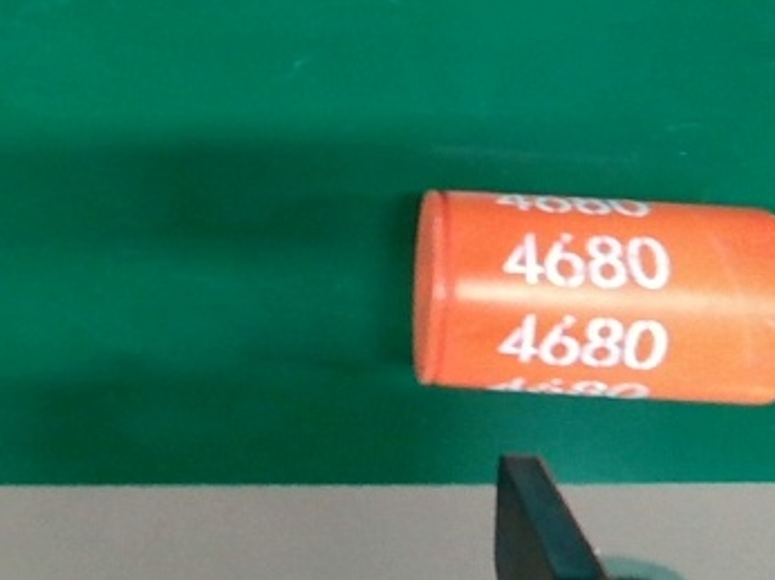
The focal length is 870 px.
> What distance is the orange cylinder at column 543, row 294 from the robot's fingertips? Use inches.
2.8
